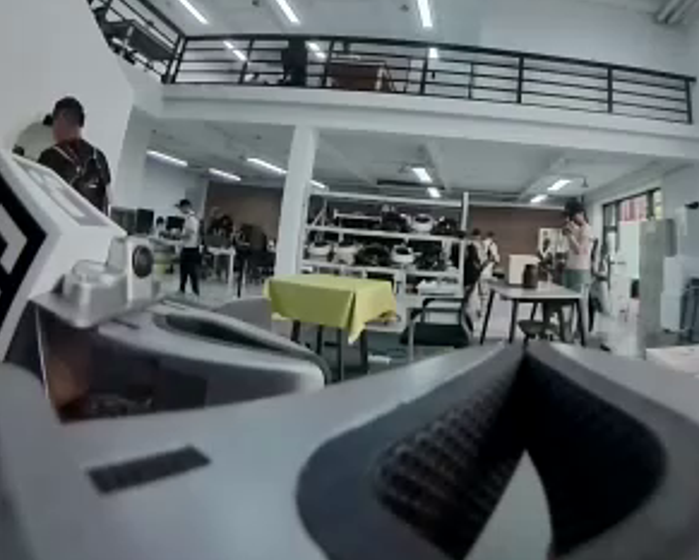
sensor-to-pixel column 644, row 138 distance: 3.2 m
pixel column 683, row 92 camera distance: 3.1 m
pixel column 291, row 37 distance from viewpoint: 5.0 m
